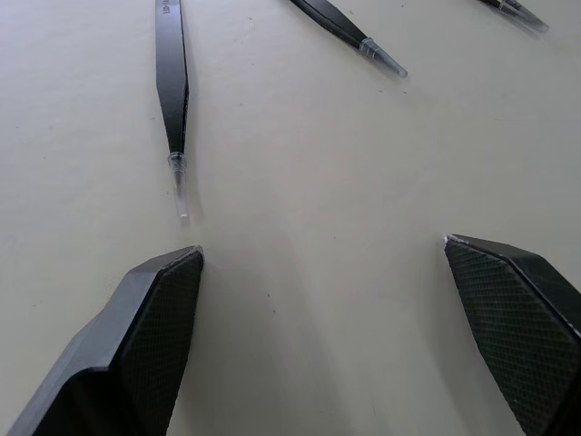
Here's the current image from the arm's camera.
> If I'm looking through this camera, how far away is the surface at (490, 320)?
7.9 cm.
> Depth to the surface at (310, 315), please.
9.5 cm.
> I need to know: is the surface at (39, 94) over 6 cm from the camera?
Yep.
